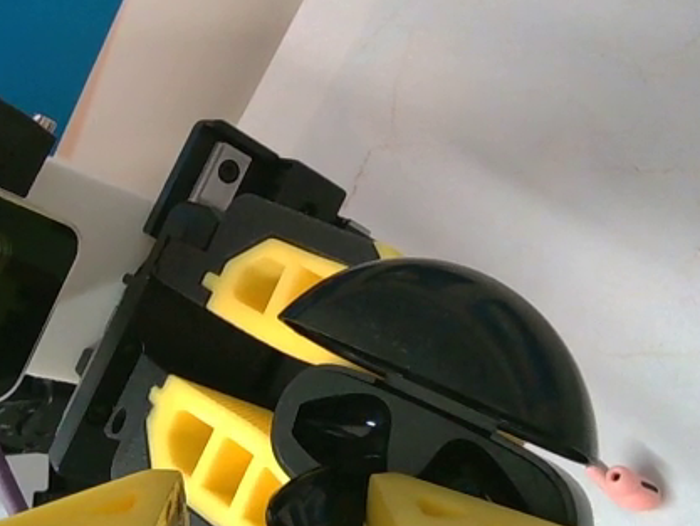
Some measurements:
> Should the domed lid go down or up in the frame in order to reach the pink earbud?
down
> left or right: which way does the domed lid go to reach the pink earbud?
right
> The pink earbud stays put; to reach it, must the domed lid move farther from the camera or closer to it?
farther
